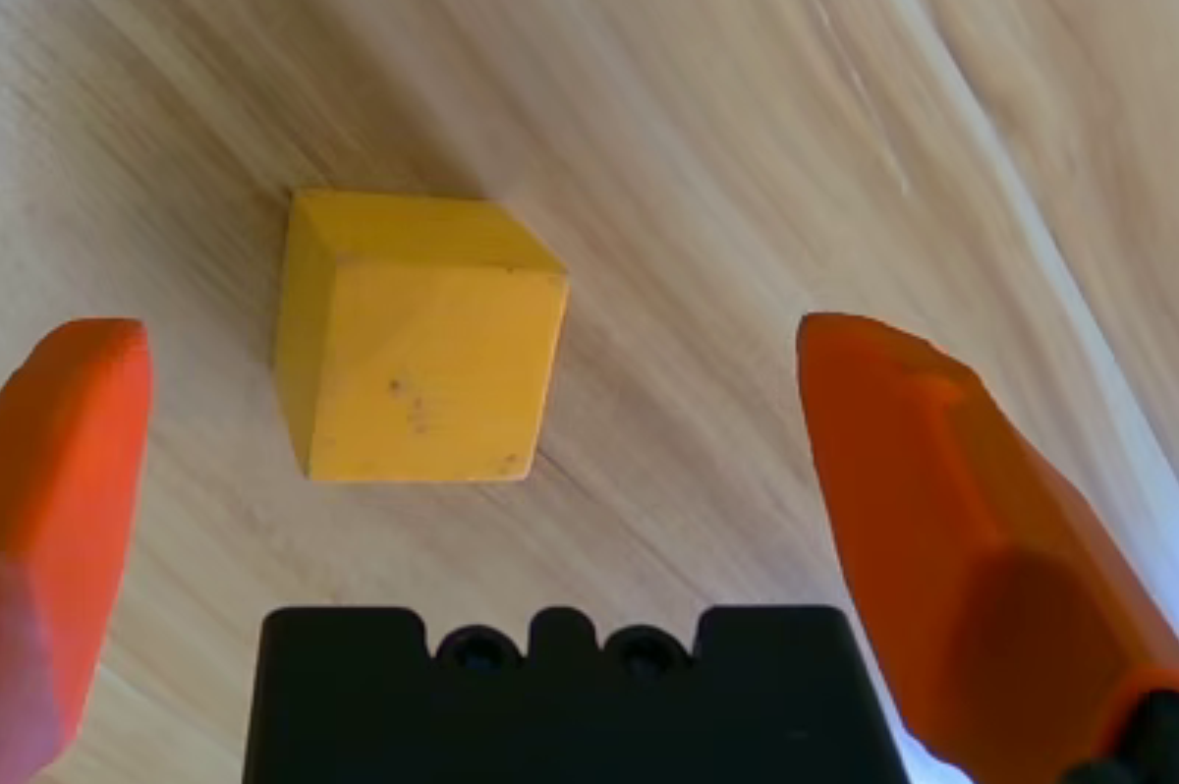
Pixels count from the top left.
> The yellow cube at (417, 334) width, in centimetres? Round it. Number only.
5
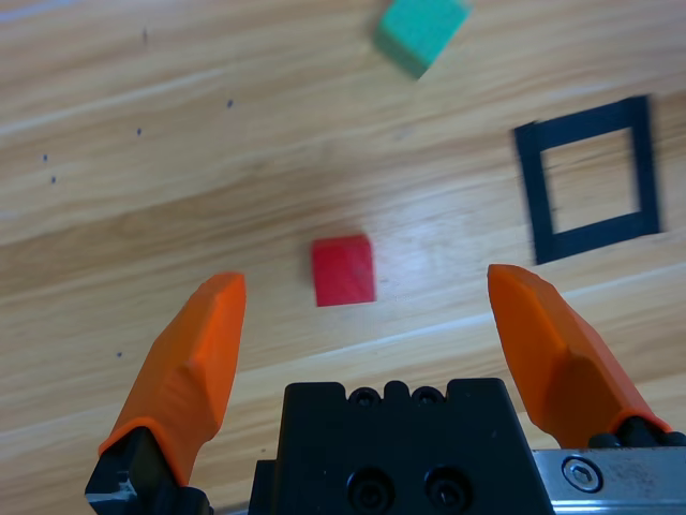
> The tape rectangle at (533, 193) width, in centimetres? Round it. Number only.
10
